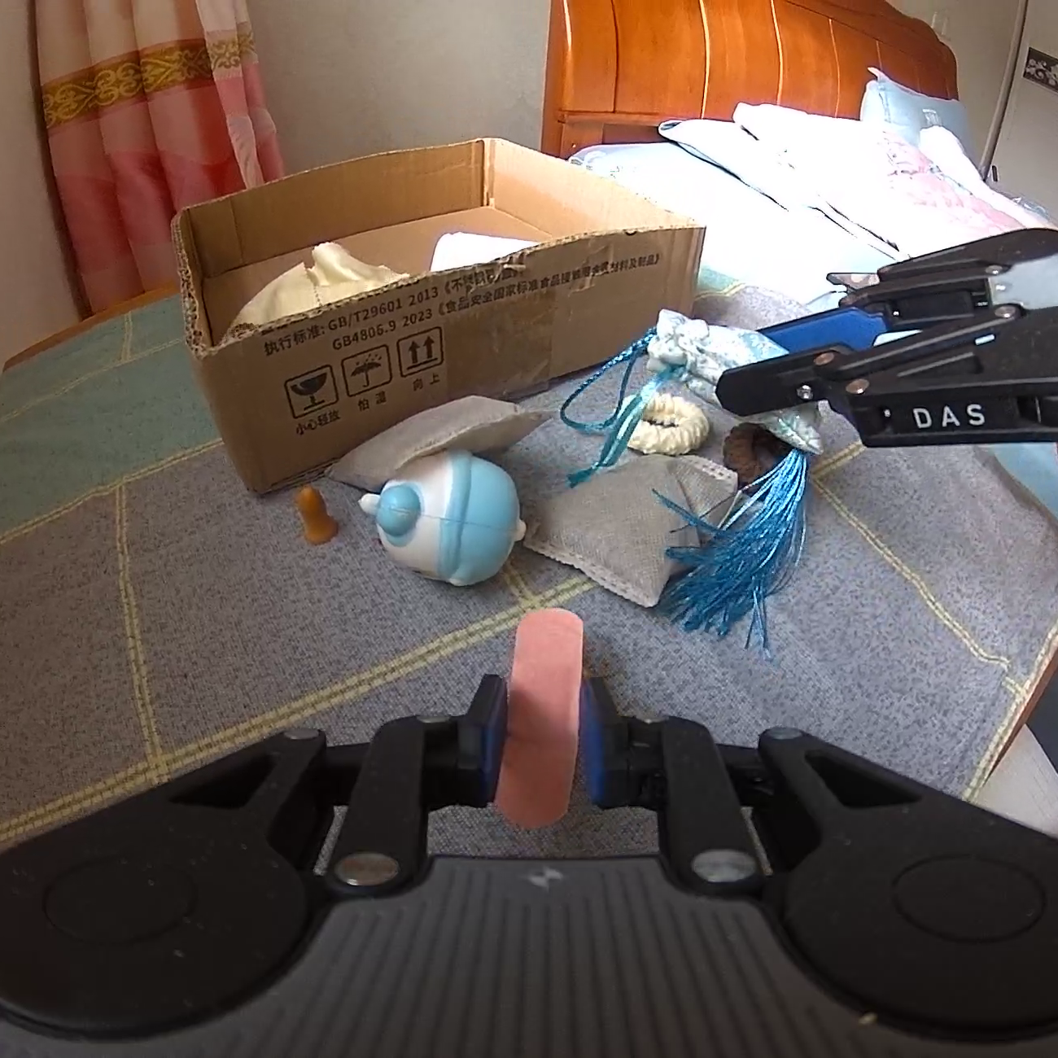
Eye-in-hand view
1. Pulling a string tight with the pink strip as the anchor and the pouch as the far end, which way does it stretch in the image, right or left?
right
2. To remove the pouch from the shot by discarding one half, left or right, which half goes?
right
